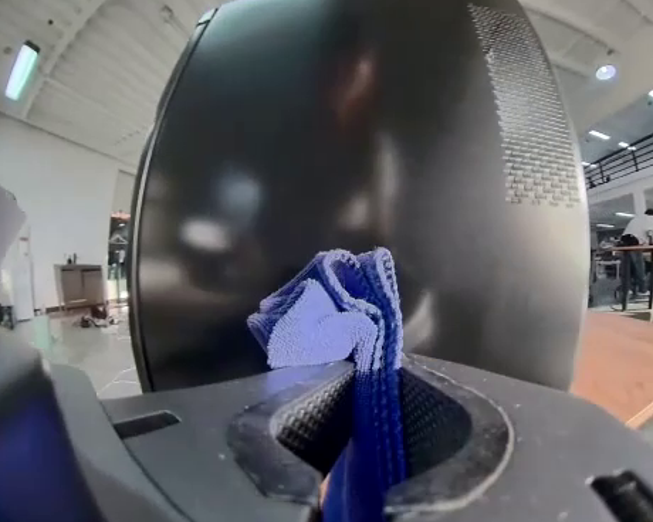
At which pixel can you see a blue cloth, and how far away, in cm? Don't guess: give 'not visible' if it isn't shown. (341, 336), 9.4 centimetres
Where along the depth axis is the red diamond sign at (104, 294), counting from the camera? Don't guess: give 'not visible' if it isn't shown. not visible
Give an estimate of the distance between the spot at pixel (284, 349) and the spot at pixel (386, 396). About 4.9 centimetres apart.
